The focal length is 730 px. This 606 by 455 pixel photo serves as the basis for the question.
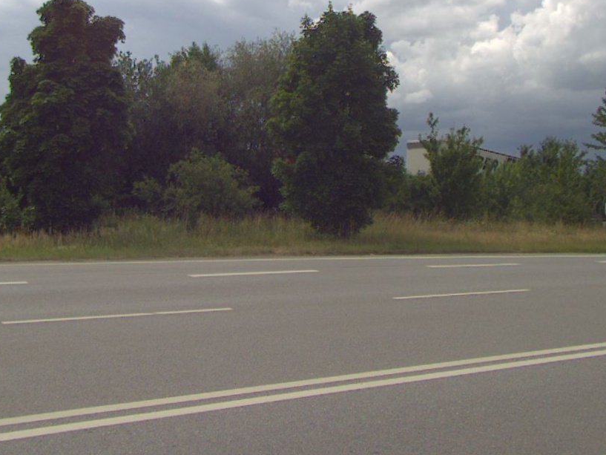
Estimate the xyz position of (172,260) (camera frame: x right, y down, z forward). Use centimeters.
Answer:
(-273, 68, 1499)

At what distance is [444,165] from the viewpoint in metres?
38.2

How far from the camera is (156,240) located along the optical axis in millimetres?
21316

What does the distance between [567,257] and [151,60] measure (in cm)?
2354

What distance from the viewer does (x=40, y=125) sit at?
2226 cm

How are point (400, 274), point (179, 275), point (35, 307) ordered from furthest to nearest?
point (400, 274), point (179, 275), point (35, 307)

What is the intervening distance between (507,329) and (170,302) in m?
4.02

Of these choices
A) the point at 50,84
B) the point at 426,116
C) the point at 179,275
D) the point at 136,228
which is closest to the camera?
the point at 179,275

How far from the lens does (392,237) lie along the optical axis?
83.8 ft

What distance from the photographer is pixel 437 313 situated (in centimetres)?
949

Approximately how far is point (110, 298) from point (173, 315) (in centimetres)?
153

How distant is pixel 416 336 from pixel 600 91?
3771cm

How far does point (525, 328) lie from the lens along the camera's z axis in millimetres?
8723

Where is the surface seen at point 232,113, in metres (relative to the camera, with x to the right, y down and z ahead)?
(-3.68, -5.67, 37.33)

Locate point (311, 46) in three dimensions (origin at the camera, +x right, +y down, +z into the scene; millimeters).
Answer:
(246, -6207, 26153)

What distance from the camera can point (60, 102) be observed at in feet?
73.5

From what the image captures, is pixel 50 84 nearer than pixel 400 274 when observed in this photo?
No

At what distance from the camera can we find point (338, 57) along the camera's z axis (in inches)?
1024

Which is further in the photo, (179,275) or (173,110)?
(173,110)

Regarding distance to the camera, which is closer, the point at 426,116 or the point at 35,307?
the point at 35,307

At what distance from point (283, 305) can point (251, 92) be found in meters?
28.8

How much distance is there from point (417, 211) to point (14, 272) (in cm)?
2893

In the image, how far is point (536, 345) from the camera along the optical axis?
25.6 ft
